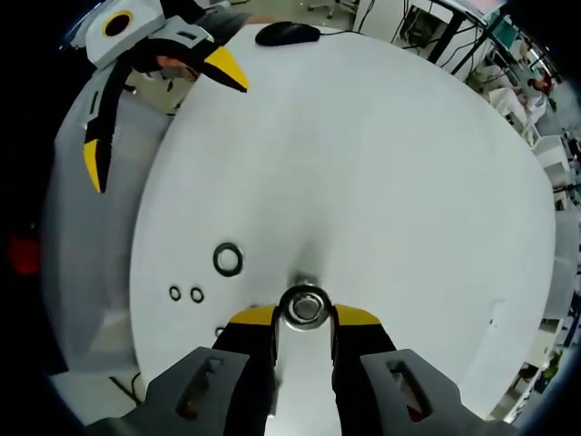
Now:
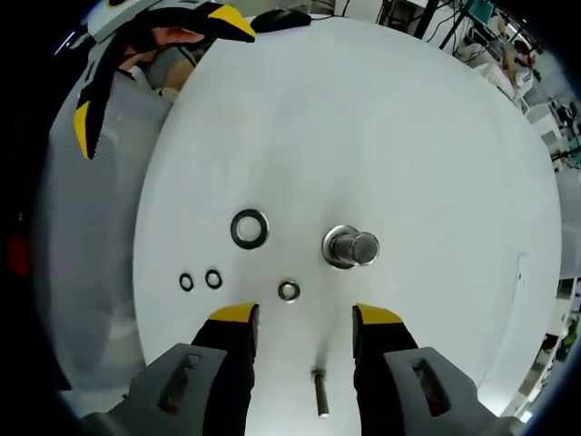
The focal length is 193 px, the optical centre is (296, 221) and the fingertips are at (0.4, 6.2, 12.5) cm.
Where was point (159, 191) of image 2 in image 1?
[155, 206]
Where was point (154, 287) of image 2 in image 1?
[148, 291]
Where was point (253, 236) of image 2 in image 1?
[231, 267]
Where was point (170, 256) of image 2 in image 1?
[162, 269]
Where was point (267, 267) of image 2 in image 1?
[240, 292]
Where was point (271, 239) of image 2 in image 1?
[246, 271]
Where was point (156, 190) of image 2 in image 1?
[153, 205]
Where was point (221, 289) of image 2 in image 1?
[203, 304]
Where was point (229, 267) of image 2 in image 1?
[210, 287]
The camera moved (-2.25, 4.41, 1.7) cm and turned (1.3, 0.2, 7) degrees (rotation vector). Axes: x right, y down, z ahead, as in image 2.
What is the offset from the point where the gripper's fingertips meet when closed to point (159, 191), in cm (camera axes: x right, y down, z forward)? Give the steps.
Same point in image 1: (155, 206)
Lens distortion: too large to triangulate
Depth by eye: about 17.5 cm
Right of the camera: about -15.5 cm
Down from the camera: about -3.4 cm
From the fingertips = (right, down, depth) - fingertips = (-15.5, -3.4, 17.5) - (0.4, 6.2, 12.5) = (-15.9, -9.6, 5.0) cm
Between the fingers? no
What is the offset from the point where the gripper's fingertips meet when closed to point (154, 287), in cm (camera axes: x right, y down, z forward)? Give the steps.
Same point in image 1: (148, 291)
Lens distortion: too large to triangulate
Depth by eye: about 16.3 cm
Right of the camera: about -15.9 cm
Down from the camera: about 7.4 cm
From the fingertips = (right, down, depth) - fingertips = (-15.9, 7.4, 16.3) - (0.4, 6.2, 12.5) = (-16.3, 1.2, 3.8) cm
Between the fingers? no
